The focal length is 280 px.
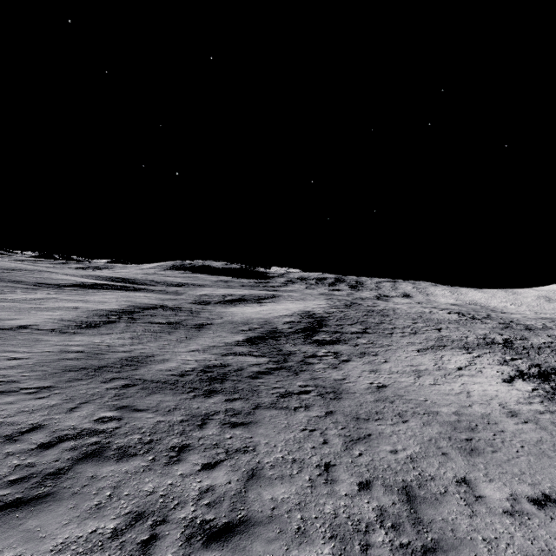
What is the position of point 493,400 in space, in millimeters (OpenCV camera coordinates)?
(11782, 6661, 15172)

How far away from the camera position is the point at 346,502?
6703 millimetres

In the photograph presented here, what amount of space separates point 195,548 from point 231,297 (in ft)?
151

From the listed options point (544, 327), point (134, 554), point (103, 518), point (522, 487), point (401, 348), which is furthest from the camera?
point (544, 327)

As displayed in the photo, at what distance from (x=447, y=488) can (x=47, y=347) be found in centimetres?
1819

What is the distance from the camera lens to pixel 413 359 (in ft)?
72.2

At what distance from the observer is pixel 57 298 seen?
28953mm

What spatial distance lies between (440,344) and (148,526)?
28.4 meters

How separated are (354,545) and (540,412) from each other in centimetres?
1453

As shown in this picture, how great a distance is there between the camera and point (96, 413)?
8867 mm

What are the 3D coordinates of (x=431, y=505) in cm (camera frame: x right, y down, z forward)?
(389, 577, 705)

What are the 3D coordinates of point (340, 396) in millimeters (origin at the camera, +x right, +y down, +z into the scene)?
(3075, 5789, 13570)

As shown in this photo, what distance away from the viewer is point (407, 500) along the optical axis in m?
7.08

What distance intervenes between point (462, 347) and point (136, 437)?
28.7 metres

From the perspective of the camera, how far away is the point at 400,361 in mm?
21031

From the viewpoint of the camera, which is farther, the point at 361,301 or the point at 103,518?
the point at 361,301

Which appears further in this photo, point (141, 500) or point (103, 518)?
point (141, 500)

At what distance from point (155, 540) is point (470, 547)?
256 inches

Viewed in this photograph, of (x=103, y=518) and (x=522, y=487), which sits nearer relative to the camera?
(x=103, y=518)

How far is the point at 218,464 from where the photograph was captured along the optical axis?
737cm

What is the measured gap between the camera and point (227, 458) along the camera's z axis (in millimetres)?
7668

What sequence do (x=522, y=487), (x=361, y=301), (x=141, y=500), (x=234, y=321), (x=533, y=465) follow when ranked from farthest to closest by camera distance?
1. (x=361, y=301)
2. (x=234, y=321)
3. (x=533, y=465)
4. (x=522, y=487)
5. (x=141, y=500)

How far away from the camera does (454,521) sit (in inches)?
261
